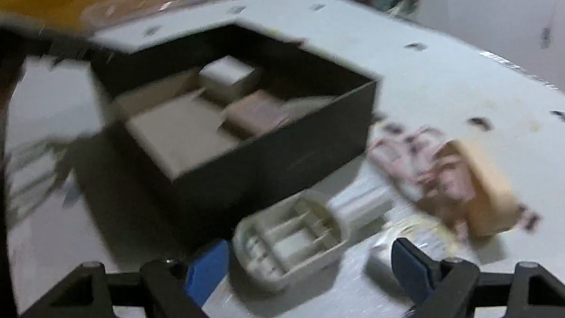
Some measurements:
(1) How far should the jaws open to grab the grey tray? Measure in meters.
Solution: 0.064 metres.
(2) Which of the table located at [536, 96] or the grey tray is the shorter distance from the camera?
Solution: The grey tray.
